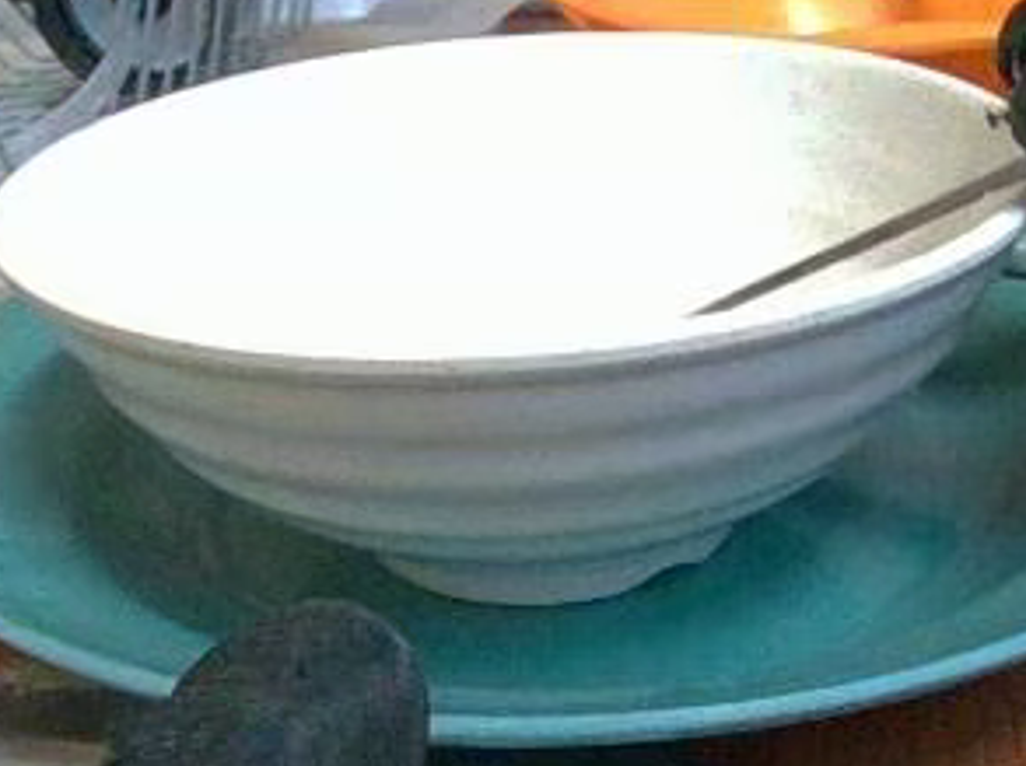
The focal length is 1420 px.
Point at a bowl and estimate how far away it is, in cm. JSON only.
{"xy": [390, 285], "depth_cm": 27.7}
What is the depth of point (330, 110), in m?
0.275
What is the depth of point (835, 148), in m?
0.261
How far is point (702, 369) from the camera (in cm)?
16.1
